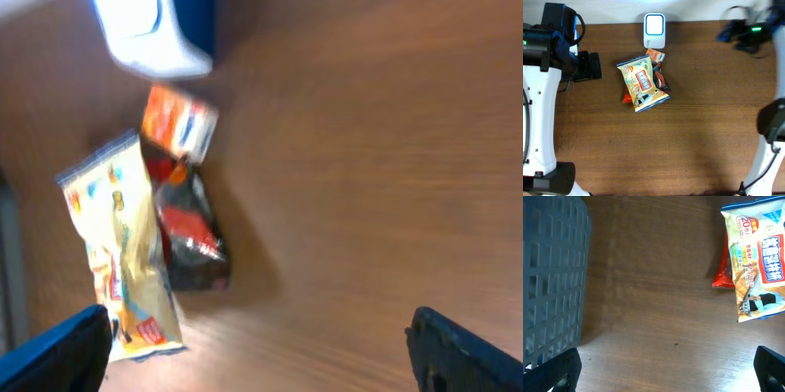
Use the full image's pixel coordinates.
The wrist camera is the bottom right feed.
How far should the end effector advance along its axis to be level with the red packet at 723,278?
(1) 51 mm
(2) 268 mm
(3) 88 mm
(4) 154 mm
(2)
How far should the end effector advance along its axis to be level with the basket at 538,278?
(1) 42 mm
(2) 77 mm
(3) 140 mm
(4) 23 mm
(3)
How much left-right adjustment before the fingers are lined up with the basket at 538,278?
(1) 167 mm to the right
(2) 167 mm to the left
(2)
